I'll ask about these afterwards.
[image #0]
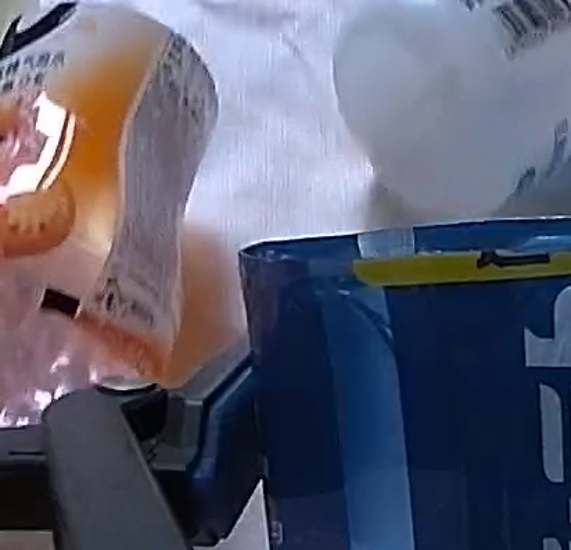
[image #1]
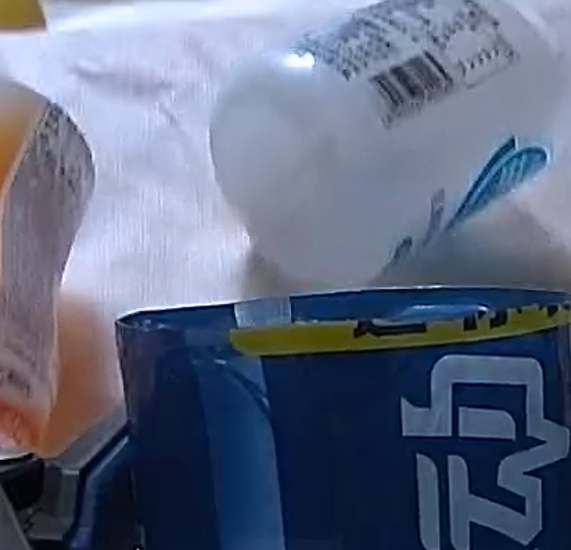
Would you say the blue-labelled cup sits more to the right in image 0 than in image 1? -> Yes
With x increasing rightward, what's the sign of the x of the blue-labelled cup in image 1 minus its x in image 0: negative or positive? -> Negative
